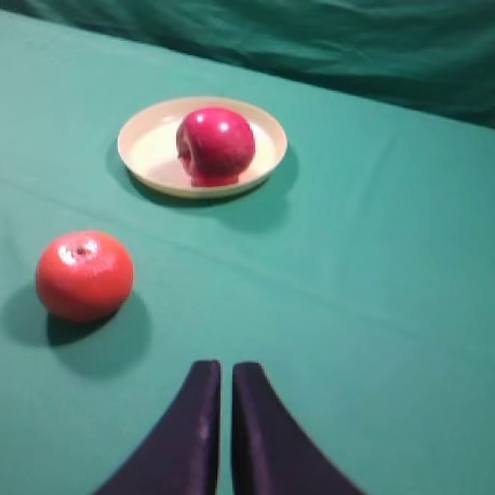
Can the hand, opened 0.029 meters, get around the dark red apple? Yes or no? no
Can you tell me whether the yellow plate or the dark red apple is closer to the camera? the dark red apple
